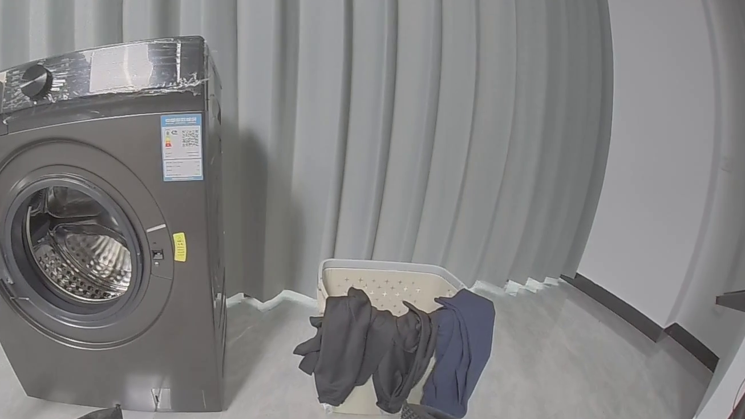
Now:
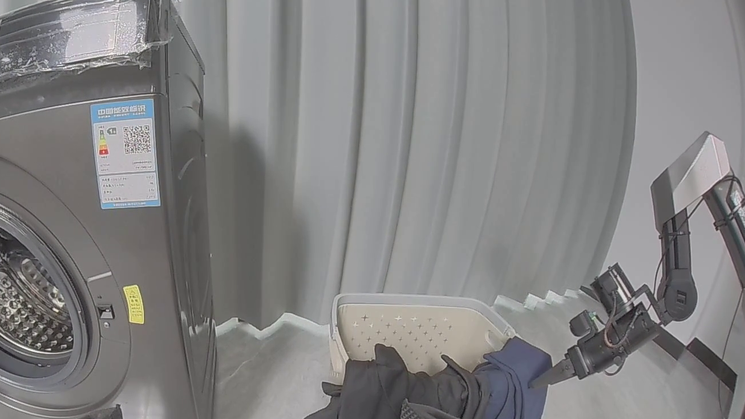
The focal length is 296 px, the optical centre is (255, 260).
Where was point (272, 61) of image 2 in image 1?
[274, 76]
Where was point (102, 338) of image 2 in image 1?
[152, 275]
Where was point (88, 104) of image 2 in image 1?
[159, 114]
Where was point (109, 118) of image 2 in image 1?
[172, 124]
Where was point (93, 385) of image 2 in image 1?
[138, 318]
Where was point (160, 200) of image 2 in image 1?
[202, 177]
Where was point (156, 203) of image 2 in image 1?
[200, 178]
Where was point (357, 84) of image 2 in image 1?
[343, 94]
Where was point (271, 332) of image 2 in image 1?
[272, 305]
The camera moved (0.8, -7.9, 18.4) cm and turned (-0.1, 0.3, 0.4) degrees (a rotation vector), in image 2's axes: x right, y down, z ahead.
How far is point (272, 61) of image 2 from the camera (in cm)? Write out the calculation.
Same point in image 1: (274, 76)
Lens distortion: too large to triangulate
Depth ≈ 70.1 cm
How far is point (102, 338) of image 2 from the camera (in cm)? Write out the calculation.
Same point in image 1: (152, 275)
Lens distortion: too large to triangulate
Depth ≈ 37.7 cm
